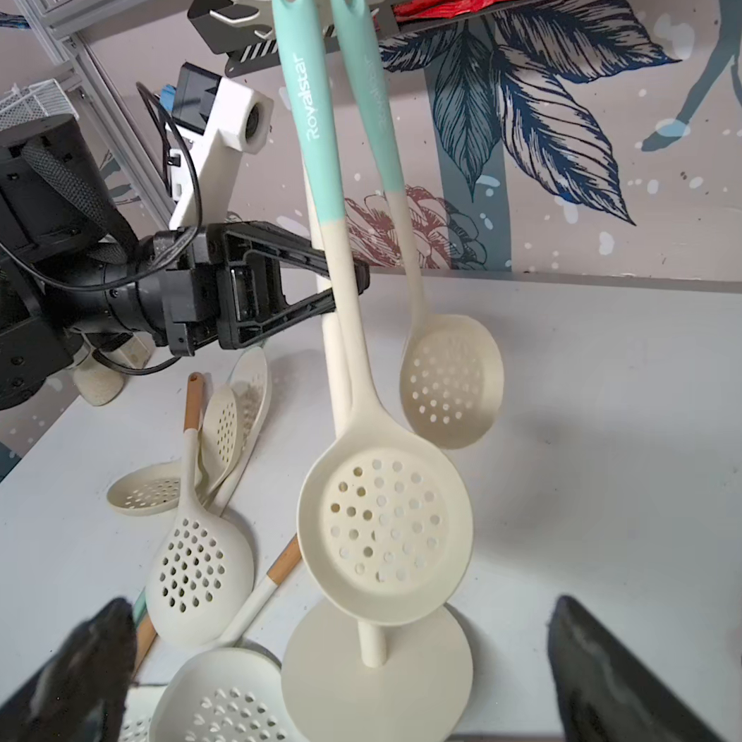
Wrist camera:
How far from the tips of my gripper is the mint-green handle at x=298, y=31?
~21.2 centimeters.
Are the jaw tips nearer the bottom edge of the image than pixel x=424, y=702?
No.
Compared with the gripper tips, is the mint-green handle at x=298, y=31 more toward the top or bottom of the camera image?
Top.
